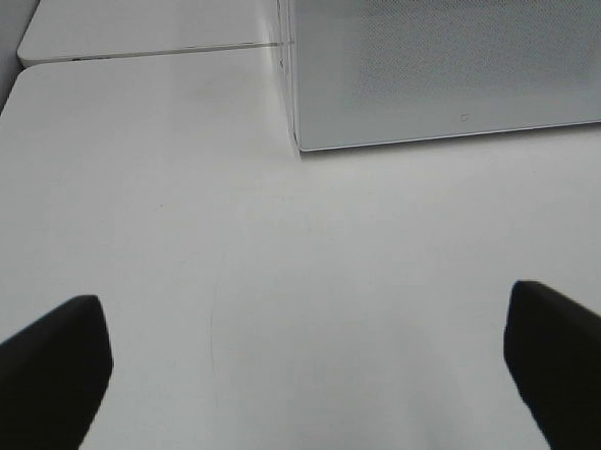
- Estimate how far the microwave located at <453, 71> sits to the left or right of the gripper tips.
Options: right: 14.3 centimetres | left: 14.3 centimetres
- right: 14.3 centimetres
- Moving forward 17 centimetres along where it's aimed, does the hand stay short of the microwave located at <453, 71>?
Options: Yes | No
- Yes
